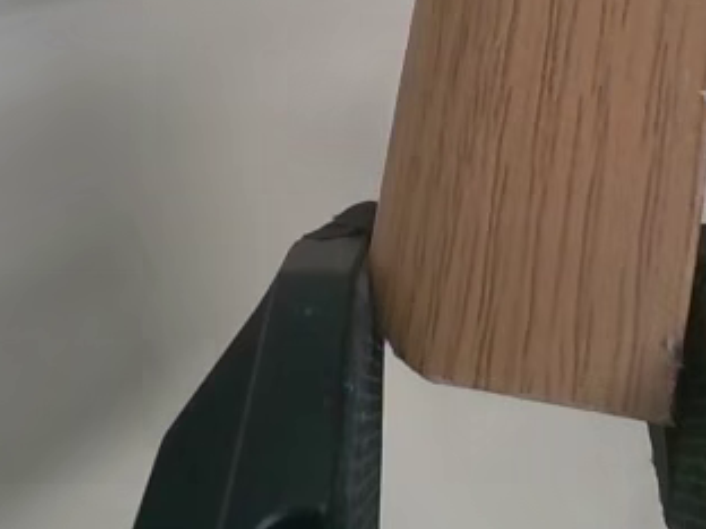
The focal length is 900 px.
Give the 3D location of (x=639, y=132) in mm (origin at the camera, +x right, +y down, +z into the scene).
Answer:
(26, -12, 79)

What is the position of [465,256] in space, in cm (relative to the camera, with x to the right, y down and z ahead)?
(1.0, -0.1, 8.3)

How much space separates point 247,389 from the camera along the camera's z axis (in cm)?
7.0

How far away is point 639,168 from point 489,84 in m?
0.016

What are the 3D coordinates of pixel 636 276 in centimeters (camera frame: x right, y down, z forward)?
(2.6, 0.1, 8.0)

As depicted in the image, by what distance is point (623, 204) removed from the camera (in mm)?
80

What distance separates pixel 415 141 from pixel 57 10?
0.785ft

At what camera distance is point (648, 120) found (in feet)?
0.258

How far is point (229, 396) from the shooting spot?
0.070m

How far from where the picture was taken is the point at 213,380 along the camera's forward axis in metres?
0.072

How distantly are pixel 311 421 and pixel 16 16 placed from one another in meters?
0.251

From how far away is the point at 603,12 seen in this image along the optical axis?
3.07 inches

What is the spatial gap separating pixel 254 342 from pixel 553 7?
0.040 meters

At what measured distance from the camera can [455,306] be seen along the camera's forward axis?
0.084 meters

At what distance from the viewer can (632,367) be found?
0.264 ft

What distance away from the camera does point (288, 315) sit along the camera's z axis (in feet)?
0.255
